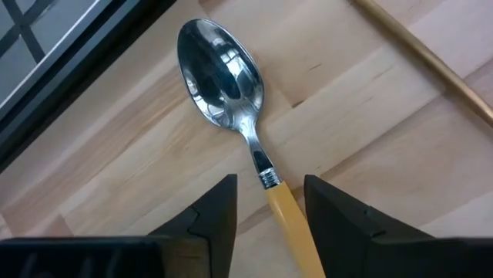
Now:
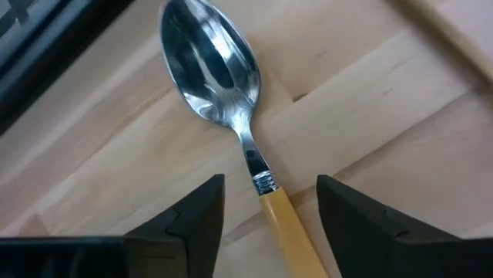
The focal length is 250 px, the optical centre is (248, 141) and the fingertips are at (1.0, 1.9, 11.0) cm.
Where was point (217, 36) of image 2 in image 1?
[227, 54]
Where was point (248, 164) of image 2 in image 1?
[255, 163]
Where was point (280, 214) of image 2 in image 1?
[284, 206]
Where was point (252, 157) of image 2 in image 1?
[258, 157]
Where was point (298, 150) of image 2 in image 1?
[297, 149]
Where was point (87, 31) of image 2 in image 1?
[111, 50]
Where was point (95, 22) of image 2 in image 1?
[118, 42]
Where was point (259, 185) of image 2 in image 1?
[265, 180]
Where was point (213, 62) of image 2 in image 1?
[223, 75]
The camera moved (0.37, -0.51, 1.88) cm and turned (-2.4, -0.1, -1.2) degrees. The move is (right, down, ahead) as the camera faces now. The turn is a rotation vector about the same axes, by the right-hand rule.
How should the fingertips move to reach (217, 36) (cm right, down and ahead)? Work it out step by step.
Same point in image 1: (227, 54)
Lens distortion: small
Corrected for the turn = (227, 54) rotated by (2.4, 0.1, 1.2) degrees = (229, 42)
Parallax in x = 229 - 217 = 12 px
Pixels from centre = 229 - 248 = -19 px
Depth = (focal length × move right - pixels from centre × move ahead) / parallax = (250 × 0.37 - (-19) × 1.88) / 12 = (92.5 - (-35.72)) / 12 = 128.22 / 12 = 10.7 cm
Right of the camera = (x - centre x) × depth / focal length = (217 - 248) × 10.7 / 250 = -1.3 cm
Down from the camera = (y - centre y) × depth / focal length = (36 - 141) × 10.7 / 250 = -4.5 cm
From the fingertips = (right, down, depth) - fingertips = (-1.3, -4.5, 10.7) - (1.0, 1.9, 11.0) = (-2.3, -6.4, -0.3) cm
Between the fingers? no
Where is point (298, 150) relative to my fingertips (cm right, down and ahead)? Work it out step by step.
Same point in image 1: (297, 149)
Lens distortion: small
Corrected for the turn = (297, 149) rotated by (2.4, 0.1, 1.2) degrees = (297, 140)
Parallax in y = 140 - 150 = -10 px
Pixels from centre = 140 - 141 = -1 px
Depth = (focal length × move down - pixels from centre × move ahead) / parallax = (250 × (-0.51) - (-1) × 1.88) / (-10) = (-127.5 - (-1.88)) / (-10) = -125.62 / (-10) = 12.6 cm
Right of the camera = (x - centre x) × depth / focal length = (298 - 248) × 12.6 / 250 = 2.5 cm
Down from the camera = (y - centre y) × depth / focal length = (150 - 141) × 12.6 / 250 = 0.5 cm
From the fingertips = (right, down, depth) - fingertips = (2.5, 0.5, 12.6) - (1.0, 1.9, 11.0) = (1.5, -1.4, 1.6) cm
Between the fingers? no
